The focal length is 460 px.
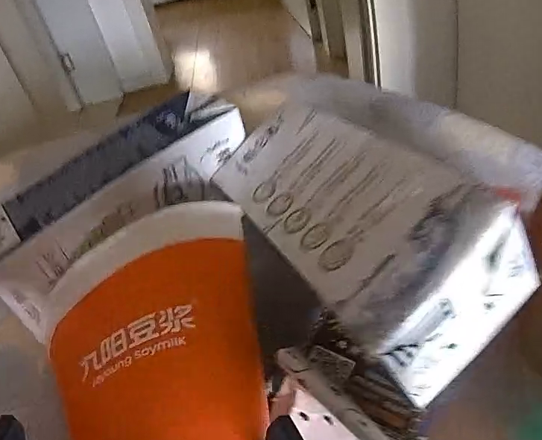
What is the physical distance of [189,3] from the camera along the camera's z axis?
3.150 meters

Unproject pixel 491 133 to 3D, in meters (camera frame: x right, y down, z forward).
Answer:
(0.136, -0.057, 0.253)

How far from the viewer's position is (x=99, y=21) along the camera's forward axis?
5.995 ft

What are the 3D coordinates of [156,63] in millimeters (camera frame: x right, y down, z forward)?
(-495, -757, 2049)

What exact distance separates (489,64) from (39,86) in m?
0.960

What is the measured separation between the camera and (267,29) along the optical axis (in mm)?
2499

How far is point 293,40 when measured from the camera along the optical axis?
2324mm

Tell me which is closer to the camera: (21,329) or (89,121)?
(21,329)

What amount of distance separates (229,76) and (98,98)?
63.0cm

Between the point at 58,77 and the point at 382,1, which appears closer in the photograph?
the point at 382,1

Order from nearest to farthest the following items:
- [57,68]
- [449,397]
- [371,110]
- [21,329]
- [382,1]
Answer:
[449,397] < [21,329] < [371,110] < [382,1] < [57,68]

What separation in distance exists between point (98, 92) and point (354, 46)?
145.4cm

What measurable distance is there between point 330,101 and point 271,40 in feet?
7.430

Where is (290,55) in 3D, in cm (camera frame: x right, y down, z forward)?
(13.2, -81.3, 218.8)

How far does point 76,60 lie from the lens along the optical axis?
1907 mm

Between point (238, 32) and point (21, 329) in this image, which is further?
point (238, 32)

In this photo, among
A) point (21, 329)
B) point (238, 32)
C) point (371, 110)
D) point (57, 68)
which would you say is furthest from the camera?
point (238, 32)

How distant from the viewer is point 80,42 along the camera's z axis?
185.7cm

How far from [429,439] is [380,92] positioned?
214 millimetres

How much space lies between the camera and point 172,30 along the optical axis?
8.973ft

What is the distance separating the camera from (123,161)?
17.0 cm

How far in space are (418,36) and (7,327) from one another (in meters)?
0.908

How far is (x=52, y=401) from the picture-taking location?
0.161 meters
